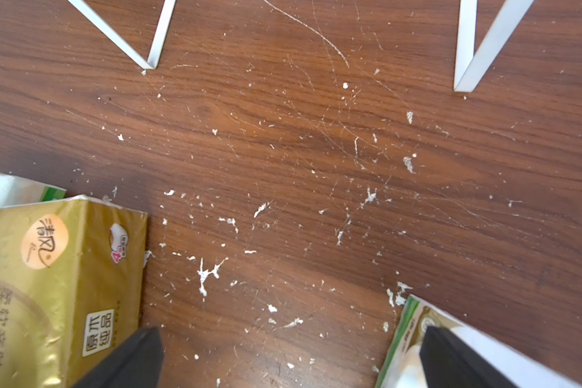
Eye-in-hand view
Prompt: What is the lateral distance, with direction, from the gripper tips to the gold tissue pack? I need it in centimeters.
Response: Seen from the wrist camera, the gold tissue pack is offset from the fingertips by 14.1 cm left.

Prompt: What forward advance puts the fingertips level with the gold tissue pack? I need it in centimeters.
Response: Projected onto the approach axis, the distance from the fingertips to the gold tissue pack comes to 6.3 cm.

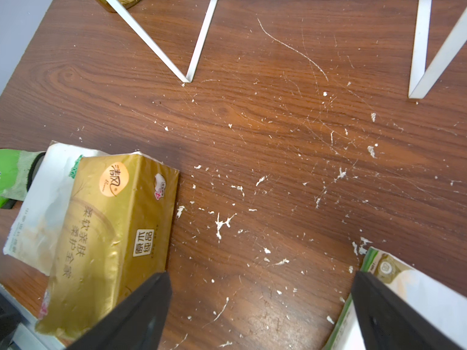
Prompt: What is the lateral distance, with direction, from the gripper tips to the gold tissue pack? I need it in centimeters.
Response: Seen from the wrist camera, the gold tissue pack is offset from the fingertips by 12.9 cm left.

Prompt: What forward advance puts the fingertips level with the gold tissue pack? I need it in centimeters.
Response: Projected onto the approach axis, the distance from the fingertips to the gold tissue pack comes to 7.6 cm.

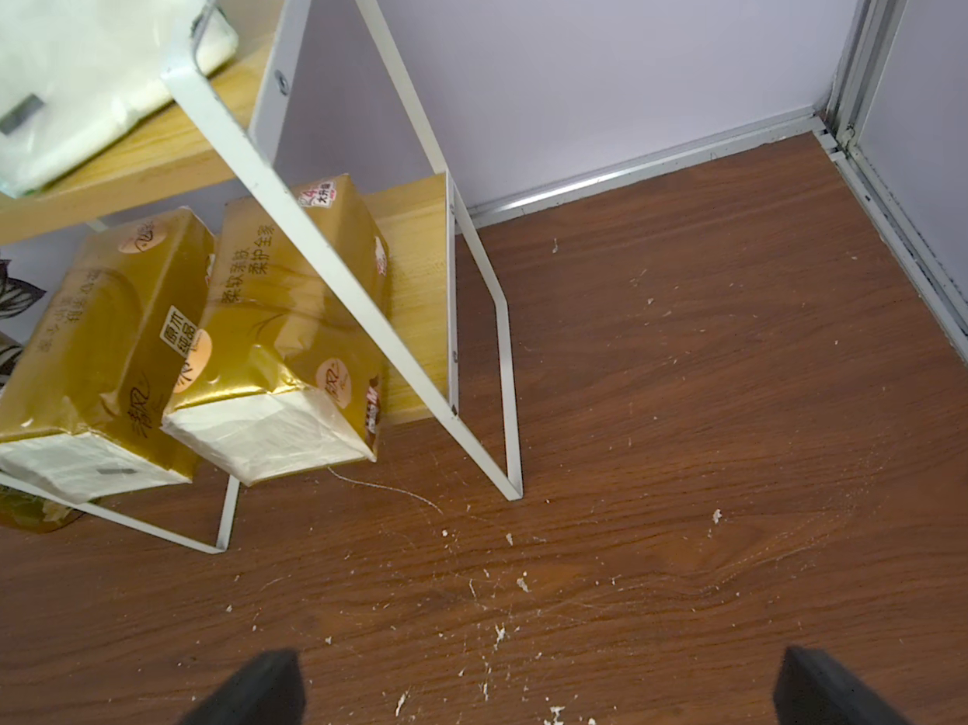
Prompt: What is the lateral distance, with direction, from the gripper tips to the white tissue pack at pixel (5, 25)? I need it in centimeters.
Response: Seen from the wrist camera, the white tissue pack at pixel (5, 25) is offset from the fingertips by 13.9 cm left.

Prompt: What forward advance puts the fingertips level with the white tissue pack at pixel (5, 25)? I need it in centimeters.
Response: Projected onto the approach axis, the distance from the fingertips to the white tissue pack at pixel (5, 25) comes to 10.2 cm.

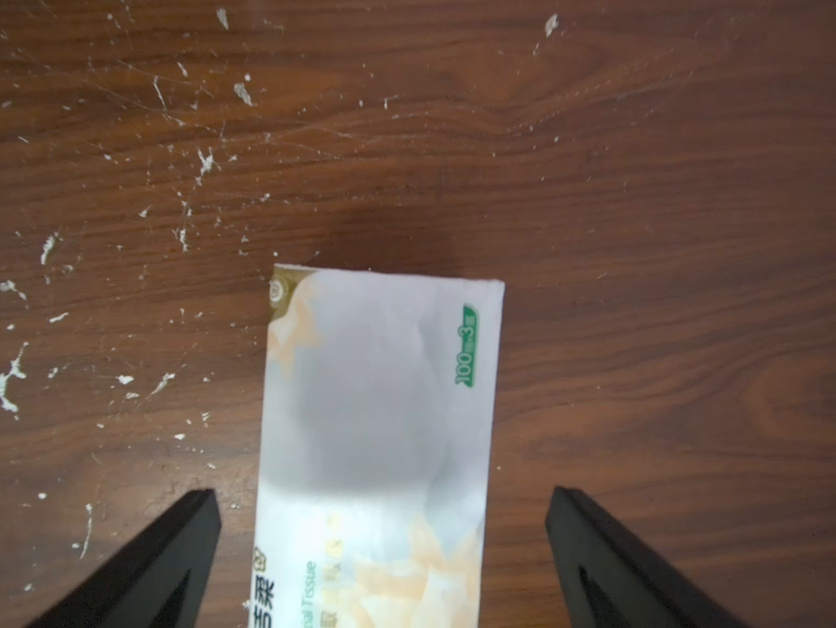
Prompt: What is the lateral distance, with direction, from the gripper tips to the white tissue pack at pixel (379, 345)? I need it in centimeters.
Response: Seen from the wrist camera, the white tissue pack is offset from the fingertips by 0.4 cm right.

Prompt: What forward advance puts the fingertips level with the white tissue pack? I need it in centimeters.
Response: Projected onto the approach axis, the distance from the fingertips to the white tissue pack comes to 5.4 cm.

